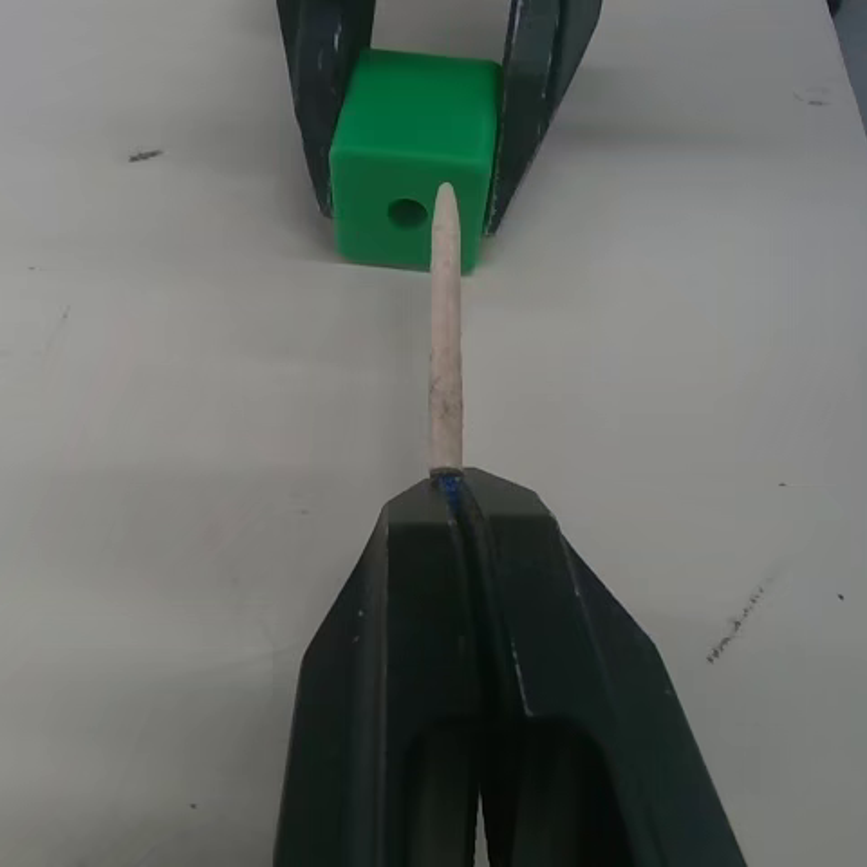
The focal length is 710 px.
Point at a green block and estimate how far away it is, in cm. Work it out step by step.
Pixel: (418, 116)
Edges: (400, 266), (422, 54)
Apparent span = sqrt((422 - 400)^2 + (266 - 54)^2) = 213 px
Actual span ≈ 4.2 cm
Distance from the camera = focal length * actual span / apparent span = 710 * 4.2 / 213 = 14.0 cm
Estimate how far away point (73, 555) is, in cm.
12.2
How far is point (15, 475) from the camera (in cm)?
13.0
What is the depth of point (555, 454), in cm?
13.1
